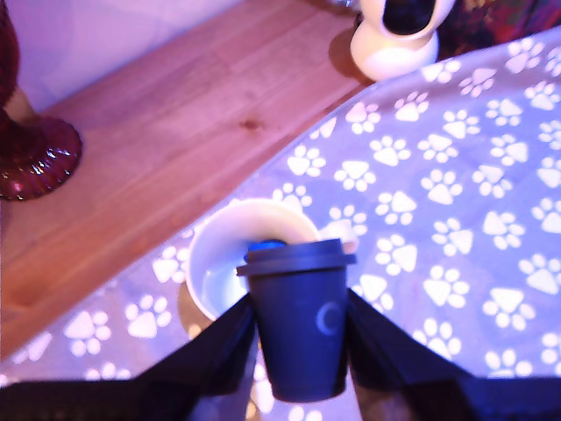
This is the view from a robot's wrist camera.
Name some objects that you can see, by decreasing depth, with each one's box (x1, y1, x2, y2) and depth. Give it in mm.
1. red glass vase: [0, 0, 82, 201]; 350 mm
2. white ceramic figurine: [351, 0, 455, 81]; 349 mm
3. paw print cloth: [0, 28, 561, 386]; 338 mm
4. blue object: [244, 239, 287, 262]; 277 mm
5. white mug: [186, 198, 359, 321]; 262 mm

